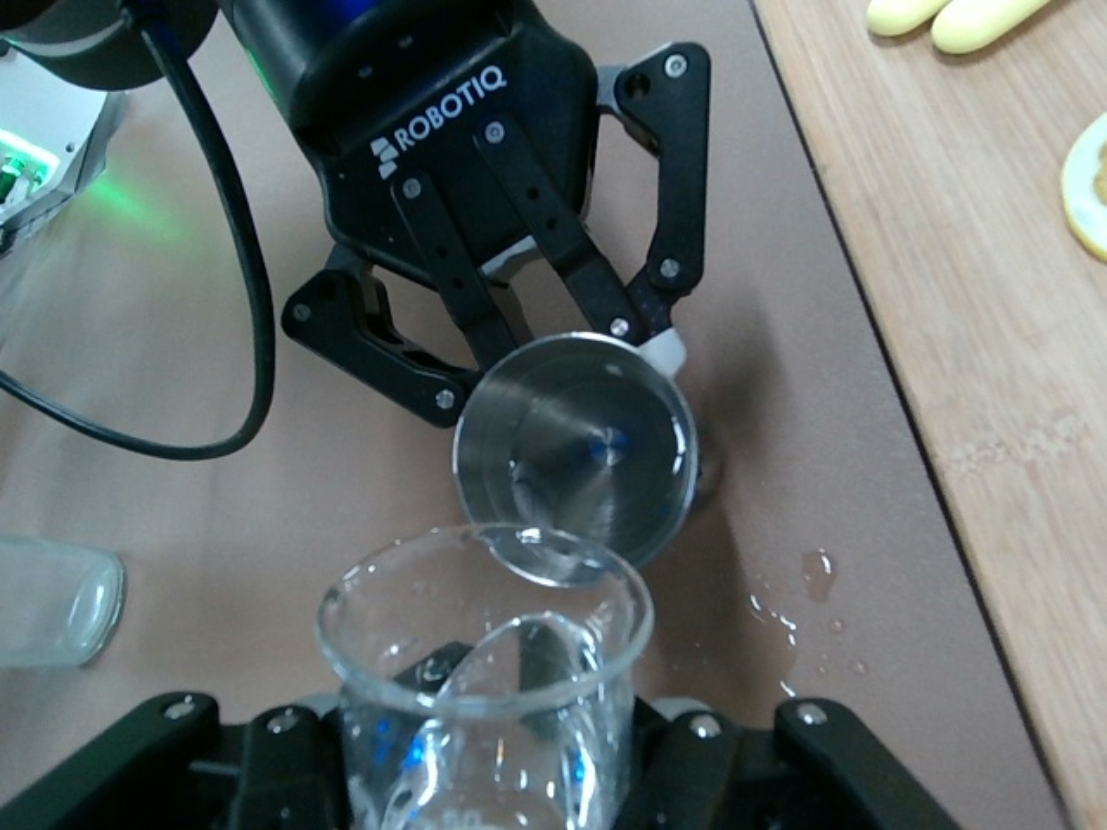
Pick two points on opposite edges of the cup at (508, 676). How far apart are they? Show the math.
Actual size ≈ 4.7 cm
Edge pixels: (339, 676), (630, 676)
Size in the image = 630 - 339 = 291 px
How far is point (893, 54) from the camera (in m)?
0.23
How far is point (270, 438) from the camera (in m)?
0.38
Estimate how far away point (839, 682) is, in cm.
19.4
